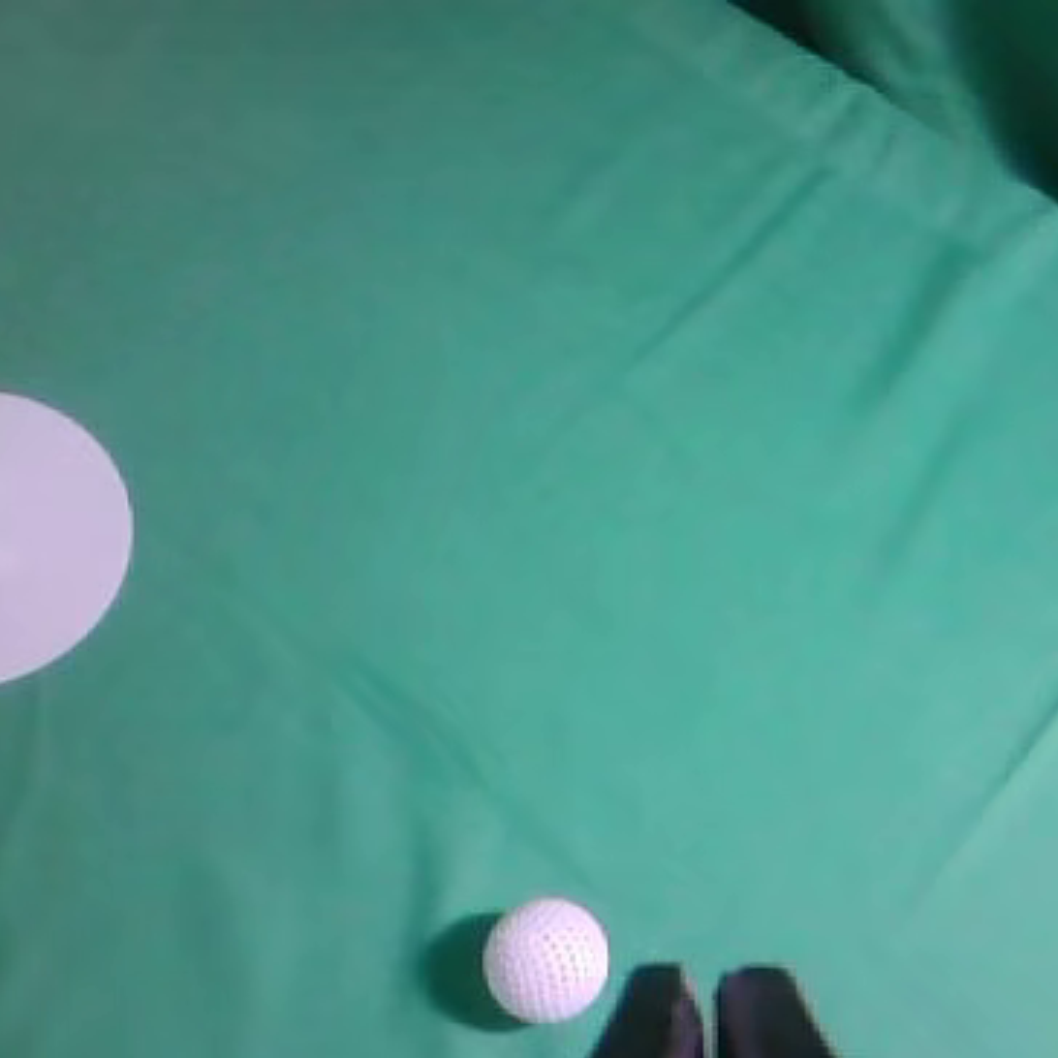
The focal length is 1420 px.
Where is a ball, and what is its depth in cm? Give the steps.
Location: (544, 951)
Edges: (483, 960), (608, 960)
Size in the image = 608 - 483 = 125 px
True size ~ 4.0 cm
Distance from the camera = focal length * true size / size in the image = 1420 * 4.0 / 125 = 45.4 cm
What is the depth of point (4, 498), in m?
0.55
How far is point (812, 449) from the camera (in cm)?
57.8
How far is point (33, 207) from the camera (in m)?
0.62
